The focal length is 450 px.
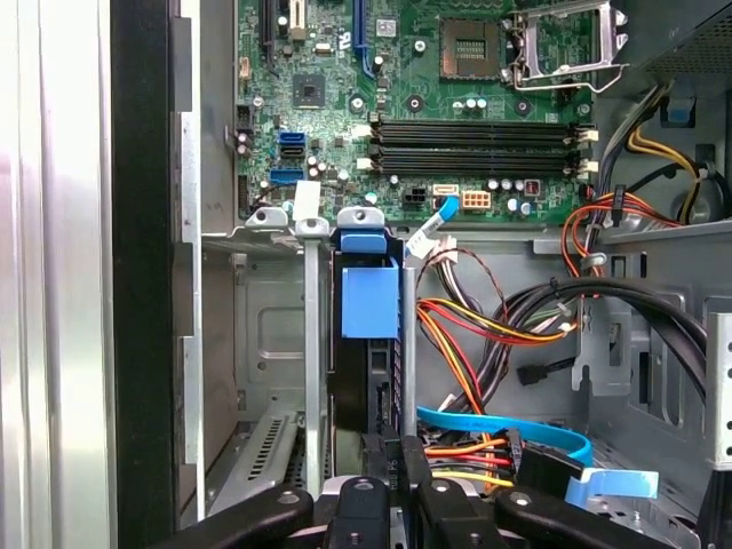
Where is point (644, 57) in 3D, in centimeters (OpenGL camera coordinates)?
(17.1, 13.7, -27.5)

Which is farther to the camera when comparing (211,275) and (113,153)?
(211,275)

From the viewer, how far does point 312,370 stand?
0.171 metres

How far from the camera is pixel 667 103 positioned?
32.7cm

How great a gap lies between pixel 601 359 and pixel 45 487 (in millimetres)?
390

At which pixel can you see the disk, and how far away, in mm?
[368,344], 173 mm

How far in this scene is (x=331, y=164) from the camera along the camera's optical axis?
0.306 meters

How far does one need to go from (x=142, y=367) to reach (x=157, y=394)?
0.010 meters

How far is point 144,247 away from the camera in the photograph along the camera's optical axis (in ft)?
0.487

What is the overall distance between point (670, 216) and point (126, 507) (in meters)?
0.376

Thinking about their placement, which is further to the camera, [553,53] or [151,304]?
[553,53]

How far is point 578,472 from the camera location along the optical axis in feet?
0.408

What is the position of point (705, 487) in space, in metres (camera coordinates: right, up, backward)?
(0.167, -0.102, -0.220)

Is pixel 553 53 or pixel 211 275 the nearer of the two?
pixel 211 275

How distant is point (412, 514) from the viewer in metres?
0.113

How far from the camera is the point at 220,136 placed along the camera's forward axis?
27.4 centimetres

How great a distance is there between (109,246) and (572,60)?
0.353m

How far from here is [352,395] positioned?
17.3 cm
